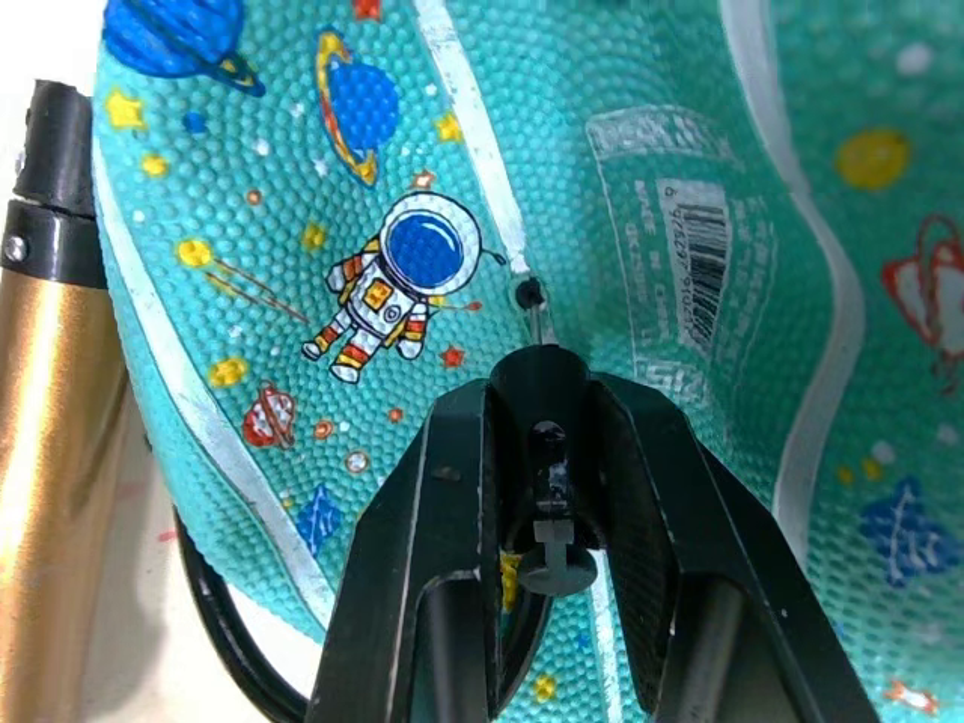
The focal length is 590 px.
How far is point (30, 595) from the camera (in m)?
0.127
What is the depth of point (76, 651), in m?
0.140
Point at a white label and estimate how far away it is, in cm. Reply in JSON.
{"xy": [695, 210], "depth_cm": 9.1}
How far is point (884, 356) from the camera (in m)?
0.071
